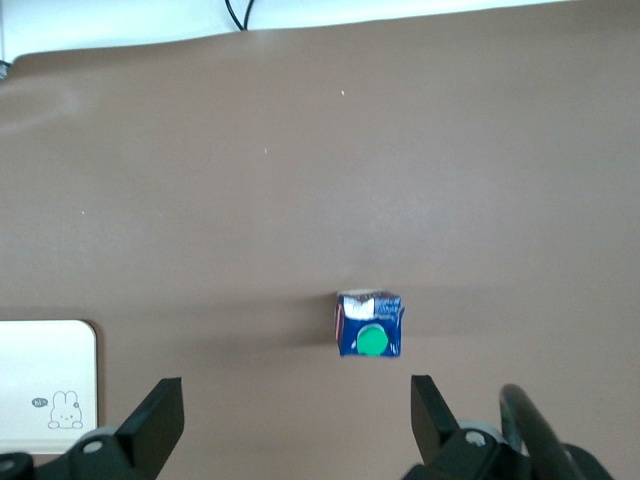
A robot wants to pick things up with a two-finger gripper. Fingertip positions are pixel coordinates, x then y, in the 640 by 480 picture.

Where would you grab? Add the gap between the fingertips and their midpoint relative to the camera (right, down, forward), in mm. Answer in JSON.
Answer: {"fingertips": [[334, 323], [405, 323]], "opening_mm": 90, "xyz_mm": [60, 104, 493]}

